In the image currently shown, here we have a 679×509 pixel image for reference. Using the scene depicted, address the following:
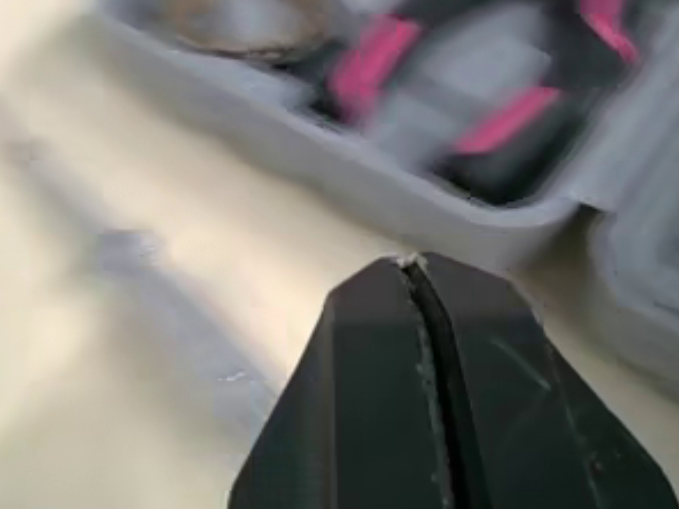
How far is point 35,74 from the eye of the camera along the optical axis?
0.643 ft

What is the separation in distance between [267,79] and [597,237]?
0.241ft

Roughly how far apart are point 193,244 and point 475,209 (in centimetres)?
5.4

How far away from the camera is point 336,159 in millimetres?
175

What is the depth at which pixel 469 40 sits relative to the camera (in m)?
0.196

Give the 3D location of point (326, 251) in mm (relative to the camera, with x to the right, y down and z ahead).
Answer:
(-2, -1, 173)

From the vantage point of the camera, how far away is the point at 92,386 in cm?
15.7

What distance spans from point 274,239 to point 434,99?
44mm

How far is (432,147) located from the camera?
0.577ft

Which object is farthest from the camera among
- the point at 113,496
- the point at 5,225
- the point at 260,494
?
the point at 5,225

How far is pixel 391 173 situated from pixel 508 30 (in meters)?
0.054

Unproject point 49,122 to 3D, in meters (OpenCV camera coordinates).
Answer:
(-0.061, -0.028, 0.188)

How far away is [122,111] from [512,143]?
3.24 inches

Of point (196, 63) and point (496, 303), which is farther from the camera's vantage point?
point (196, 63)

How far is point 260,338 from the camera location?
16.2cm

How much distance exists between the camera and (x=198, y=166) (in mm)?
183

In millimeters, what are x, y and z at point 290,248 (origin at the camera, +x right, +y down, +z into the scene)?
(-9, -1, 173)

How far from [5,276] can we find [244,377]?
50mm

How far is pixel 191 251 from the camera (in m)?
0.171

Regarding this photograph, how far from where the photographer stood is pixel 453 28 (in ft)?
0.648

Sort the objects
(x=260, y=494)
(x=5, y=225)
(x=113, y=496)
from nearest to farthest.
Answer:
(x=260, y=494) < (x=113, y=496) < (x=5, y=225)

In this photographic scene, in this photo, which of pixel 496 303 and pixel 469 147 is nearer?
pixel 496 303

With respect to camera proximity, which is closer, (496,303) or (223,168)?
(496,303)
